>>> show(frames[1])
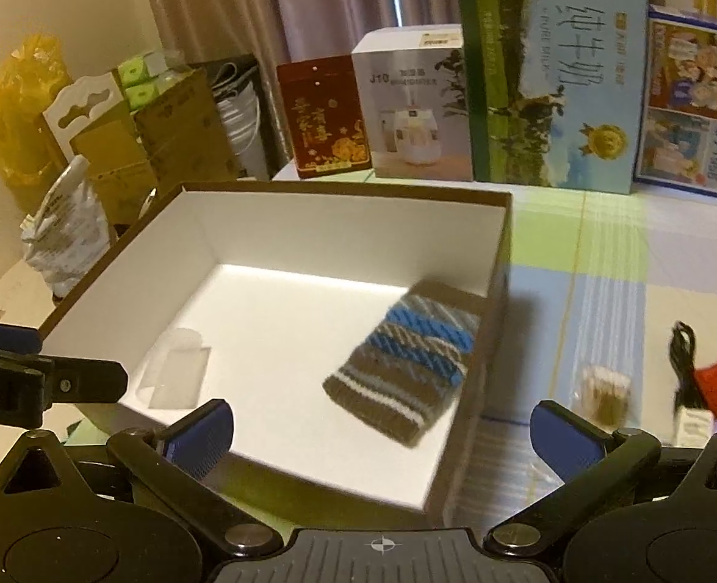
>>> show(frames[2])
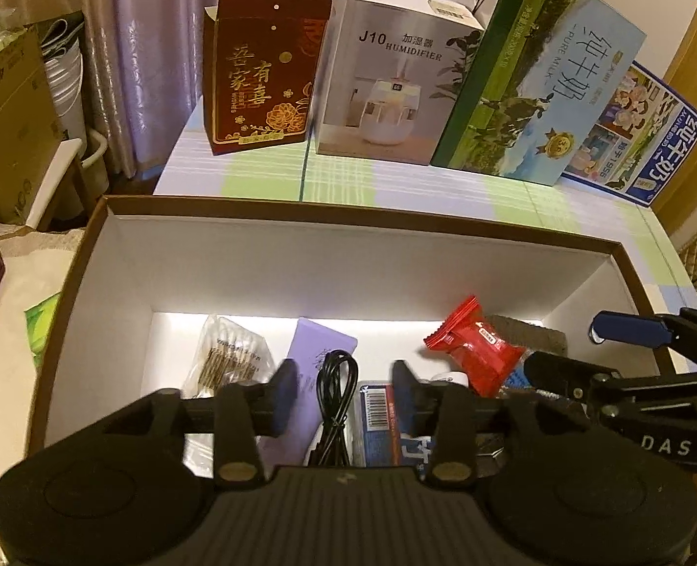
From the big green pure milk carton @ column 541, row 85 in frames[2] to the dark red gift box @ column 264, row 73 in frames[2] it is 0.29 m.
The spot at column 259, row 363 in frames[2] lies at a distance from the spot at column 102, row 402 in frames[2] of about 0.10 m.
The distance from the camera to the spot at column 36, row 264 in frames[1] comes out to 0.92 m.
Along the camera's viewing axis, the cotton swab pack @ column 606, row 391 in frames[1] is 0.28 m out.
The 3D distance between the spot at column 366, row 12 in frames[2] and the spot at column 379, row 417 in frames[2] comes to 0.31 m.
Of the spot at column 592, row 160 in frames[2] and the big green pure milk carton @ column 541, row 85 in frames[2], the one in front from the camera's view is the big green pure milk carton @ column 541, row 85 in frames[2].
